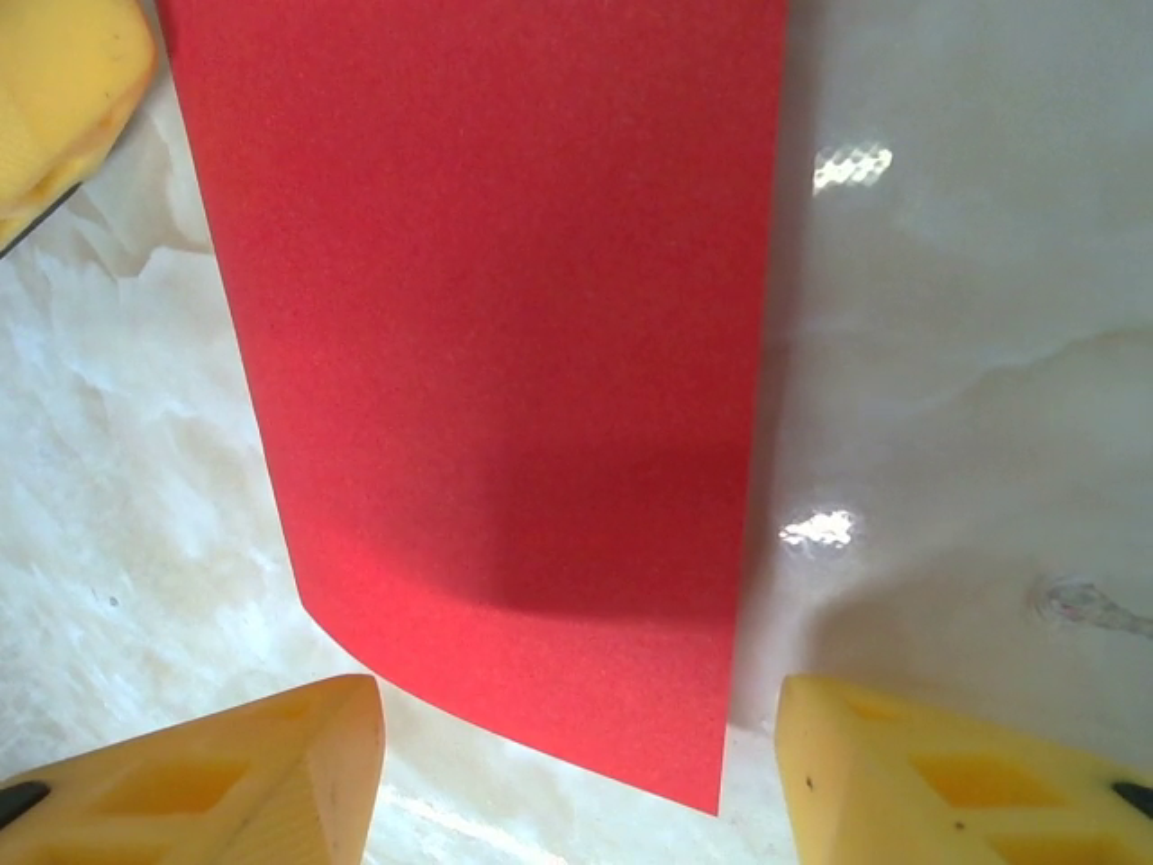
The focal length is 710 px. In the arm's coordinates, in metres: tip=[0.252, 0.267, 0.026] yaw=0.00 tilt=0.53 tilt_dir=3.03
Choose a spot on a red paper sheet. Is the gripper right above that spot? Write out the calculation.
Red paper sheet: pixel (490, 208)
Going straight down, the gripper lands at: (632, 642)
Error right in the picture ~ -0.021 m
Error up in the picture ~ 0.061 m
Picture right, in the arm's axes = (cos(yaw), sin(yaw)) = (cos(0.00), sin(0.00)) = (1.000, 0.000)
Picture up, in the arm's axes = (-sin(yaw), cos(yaw)) = (0.000, 1.000)
Move = error right * picture right + error up * picture up = -0.021 * (1.000, 0.000) + 0.061 * (0.000, 1.000) = (-0.021, 0.061) m
New position = tip + move = (0.252, 0.267) + (-0.021, 0.061) = (0.231, 0.328) m
Length of the move = sqrt((-0.021)**2 + 0.061**2) = 0.065 m
Lined up (within 0.02 m)? 0.065 >= 0.02, so no
